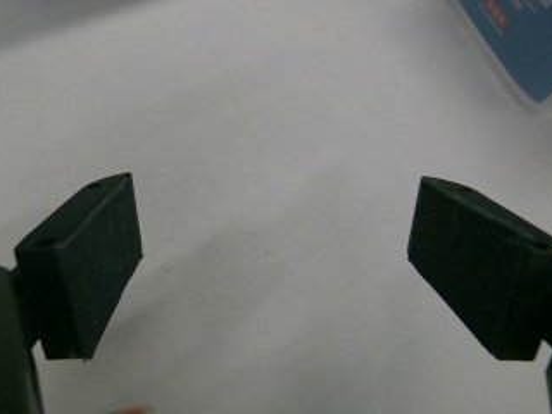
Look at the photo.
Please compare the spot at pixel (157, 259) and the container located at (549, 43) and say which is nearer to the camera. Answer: the spot at pixel (157, 259)
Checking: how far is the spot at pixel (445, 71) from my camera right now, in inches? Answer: 8.0 in
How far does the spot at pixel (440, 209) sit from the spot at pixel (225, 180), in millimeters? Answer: 81 mm
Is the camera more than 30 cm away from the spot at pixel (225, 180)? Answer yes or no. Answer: no
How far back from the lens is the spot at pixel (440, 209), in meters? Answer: 0.096 m
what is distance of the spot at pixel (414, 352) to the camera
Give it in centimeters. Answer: 13.4 cm
